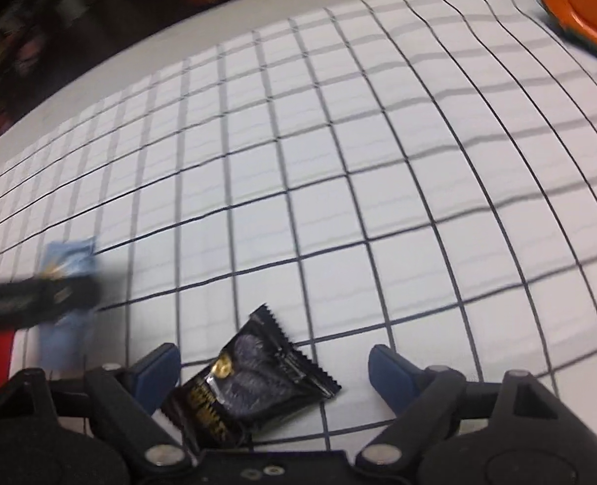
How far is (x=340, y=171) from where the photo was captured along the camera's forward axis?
0.223 metres

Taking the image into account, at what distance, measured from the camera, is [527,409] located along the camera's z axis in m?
0.072

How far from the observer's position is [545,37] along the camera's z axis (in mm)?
241

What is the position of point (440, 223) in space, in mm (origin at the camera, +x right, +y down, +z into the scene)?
(78, -11, 191)

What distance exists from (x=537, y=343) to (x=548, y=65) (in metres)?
0.228

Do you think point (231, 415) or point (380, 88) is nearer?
point (231, 415)

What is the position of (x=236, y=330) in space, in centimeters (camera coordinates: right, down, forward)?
(-3.3, 4.7, 19.1)

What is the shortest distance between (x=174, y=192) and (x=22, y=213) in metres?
0.206

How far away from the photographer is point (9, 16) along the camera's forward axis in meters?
2.332

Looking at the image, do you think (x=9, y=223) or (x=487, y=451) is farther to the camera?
(x=9, y=223)

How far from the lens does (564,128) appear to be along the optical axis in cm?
19.8

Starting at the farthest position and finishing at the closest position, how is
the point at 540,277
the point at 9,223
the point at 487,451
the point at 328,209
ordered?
the point at 9,223
the point at 328,209
the point at 540,277
the point at 487,451

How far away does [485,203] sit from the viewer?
190mm

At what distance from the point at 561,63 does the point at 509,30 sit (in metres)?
0.058

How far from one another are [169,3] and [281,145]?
287.0 centimetres

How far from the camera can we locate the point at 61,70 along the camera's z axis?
2.329 m

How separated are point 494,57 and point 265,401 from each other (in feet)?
0.972

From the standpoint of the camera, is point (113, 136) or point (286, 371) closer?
point (286, 371)

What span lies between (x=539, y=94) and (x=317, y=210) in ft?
0.637

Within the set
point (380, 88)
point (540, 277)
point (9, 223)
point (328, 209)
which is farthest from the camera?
point (9, 223)

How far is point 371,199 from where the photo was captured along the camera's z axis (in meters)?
0.209

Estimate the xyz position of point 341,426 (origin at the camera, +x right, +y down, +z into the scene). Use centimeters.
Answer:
(2.1, 8.5, 15.6)

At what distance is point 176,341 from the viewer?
0.197m
